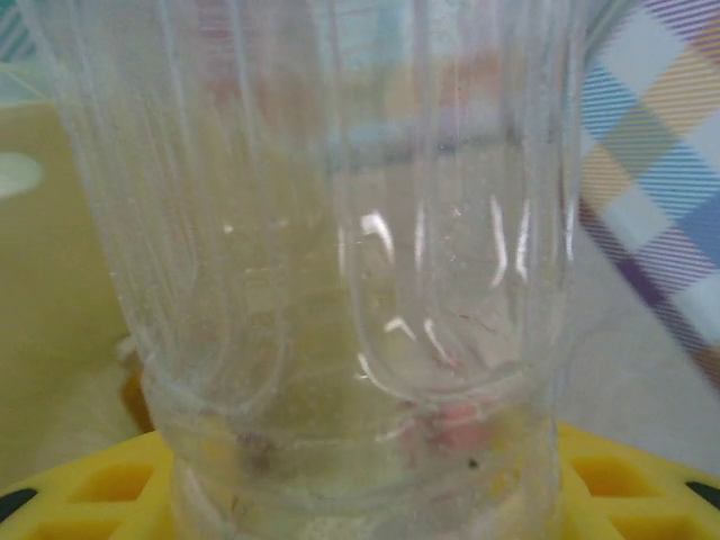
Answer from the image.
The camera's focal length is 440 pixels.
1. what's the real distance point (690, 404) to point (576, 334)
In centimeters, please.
It comes to 17.6 centimeters.
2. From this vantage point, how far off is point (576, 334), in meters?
0.605 meters from the camera.
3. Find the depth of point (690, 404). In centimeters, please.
Approximately 59.1 centimeters.
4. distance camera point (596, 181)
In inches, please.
29.6 inches.
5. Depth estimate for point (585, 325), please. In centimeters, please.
It's 61.7 centimeters away.
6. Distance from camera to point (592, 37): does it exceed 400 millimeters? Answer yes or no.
Yes
